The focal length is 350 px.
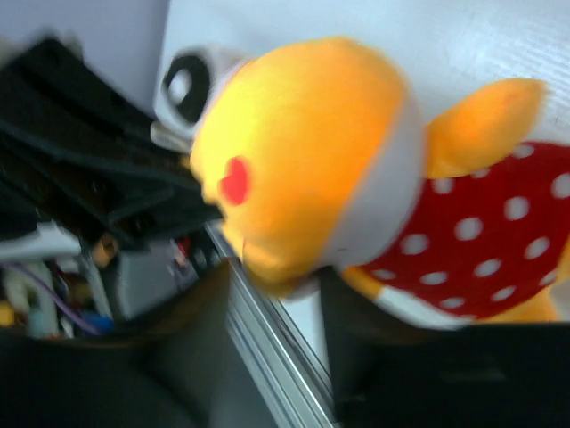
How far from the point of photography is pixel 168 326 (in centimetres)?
7.6

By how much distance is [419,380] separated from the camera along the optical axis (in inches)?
1.80

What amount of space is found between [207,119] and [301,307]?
278mm

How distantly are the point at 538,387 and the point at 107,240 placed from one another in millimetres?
199

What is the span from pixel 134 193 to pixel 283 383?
305 millimetres

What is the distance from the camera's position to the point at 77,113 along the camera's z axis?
0.153 m

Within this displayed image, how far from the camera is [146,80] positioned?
0.698 meters

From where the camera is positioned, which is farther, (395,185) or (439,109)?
(439,109)

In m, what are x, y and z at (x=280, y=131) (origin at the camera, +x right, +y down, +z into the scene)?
(-0.002, -0.025, 0.105)

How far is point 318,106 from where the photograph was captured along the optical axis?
0.104 m

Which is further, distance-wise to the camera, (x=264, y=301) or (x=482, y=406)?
(x=264, y=301)

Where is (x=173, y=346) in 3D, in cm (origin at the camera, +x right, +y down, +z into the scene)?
(-2.4, 2.7, 7.3)

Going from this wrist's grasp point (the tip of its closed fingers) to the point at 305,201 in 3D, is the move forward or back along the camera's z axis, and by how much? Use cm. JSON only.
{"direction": "back", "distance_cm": 4.2}

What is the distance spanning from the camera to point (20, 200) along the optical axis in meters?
0.162

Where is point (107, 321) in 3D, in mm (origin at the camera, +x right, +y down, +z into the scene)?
(-341, 199, 663)

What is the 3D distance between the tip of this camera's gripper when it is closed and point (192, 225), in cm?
5.6

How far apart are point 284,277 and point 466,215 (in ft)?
0.226

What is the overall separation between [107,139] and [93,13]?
588 millimetres

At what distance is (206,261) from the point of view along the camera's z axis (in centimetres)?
52.8

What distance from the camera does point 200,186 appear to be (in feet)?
0.526

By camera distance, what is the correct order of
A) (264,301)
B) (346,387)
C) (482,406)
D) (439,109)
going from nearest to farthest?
(482,406) → (346,387) → (439,109) → (264,301)

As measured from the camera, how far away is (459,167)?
11.7 cm

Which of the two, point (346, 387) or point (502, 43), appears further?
point (502, 43)

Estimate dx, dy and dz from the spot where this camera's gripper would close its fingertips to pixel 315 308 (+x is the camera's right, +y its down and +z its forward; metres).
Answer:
(0.034, 0.071, 0.199)

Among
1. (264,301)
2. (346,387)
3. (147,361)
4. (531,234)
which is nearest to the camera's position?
(147,361)

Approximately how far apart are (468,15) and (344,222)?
0.641 feet

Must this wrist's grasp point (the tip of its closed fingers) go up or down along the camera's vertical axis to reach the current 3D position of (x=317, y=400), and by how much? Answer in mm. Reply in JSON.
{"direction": "down", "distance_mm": 166}
